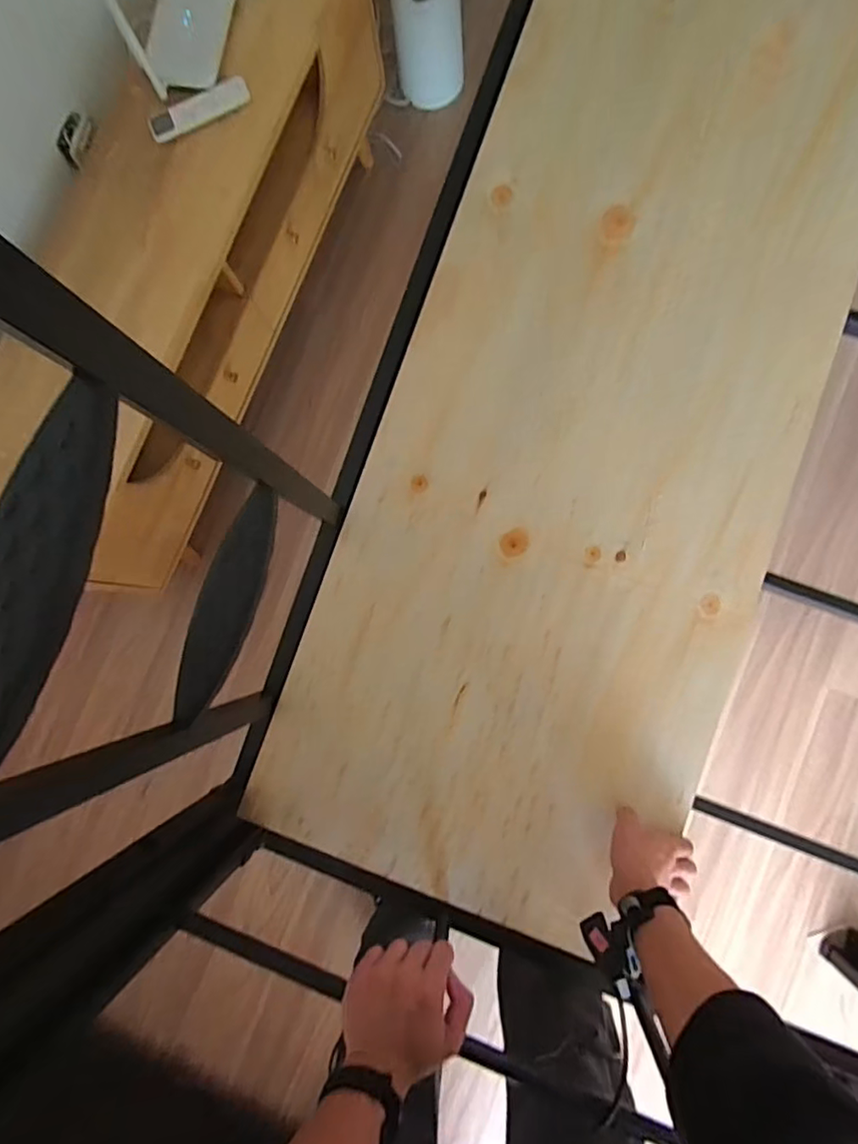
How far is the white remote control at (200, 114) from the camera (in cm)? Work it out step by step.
Edge pixels: (151, 131), (248, 87)
Real size across the view ≈ 17.5 cm
Size in the image = √((248 - 151)² + (131 - 87)²) = 107 px
Focal length ≈ 560 px
Depth = focal length · real size / size in the image = 560 · 17.5 / 107 = 91.6 cm
